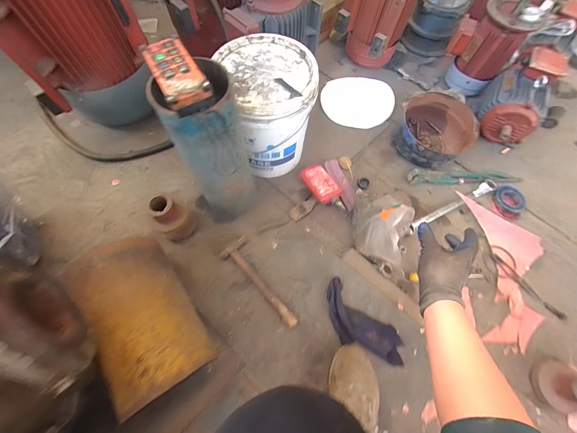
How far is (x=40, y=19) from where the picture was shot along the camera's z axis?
2.081 ft

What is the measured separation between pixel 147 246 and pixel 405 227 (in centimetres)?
67.0

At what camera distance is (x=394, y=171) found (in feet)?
3.04

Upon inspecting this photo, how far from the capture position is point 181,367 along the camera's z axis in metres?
0.51

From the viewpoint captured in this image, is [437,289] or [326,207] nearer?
[437,289]

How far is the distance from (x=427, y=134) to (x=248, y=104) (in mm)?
715

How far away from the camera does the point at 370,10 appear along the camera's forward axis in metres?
0.95

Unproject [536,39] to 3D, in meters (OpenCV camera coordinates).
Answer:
(0.955, -0.684, 1.004)

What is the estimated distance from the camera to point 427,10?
1033mm

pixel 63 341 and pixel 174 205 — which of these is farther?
pixel 174 205

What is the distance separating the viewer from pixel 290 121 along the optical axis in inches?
26.20

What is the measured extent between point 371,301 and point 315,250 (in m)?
0.22

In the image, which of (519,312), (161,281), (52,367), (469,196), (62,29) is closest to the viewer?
(52,367)

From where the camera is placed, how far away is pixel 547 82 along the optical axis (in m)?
0.82

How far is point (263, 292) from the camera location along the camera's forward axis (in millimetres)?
748

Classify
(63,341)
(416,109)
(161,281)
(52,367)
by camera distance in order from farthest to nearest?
(416,109), (161,281), (63,341), (52,367)

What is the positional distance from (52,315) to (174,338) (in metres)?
0.22

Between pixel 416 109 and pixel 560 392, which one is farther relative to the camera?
pixel 416 109

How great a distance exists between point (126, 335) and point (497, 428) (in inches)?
23.67

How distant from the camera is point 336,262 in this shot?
779 mm

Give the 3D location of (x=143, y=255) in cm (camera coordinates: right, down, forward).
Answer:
(-34.4, 9.2, 61.9)

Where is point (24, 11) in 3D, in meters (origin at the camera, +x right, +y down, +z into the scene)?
(-0.609, -0.472, 0.601)

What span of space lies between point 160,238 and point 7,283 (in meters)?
0.42
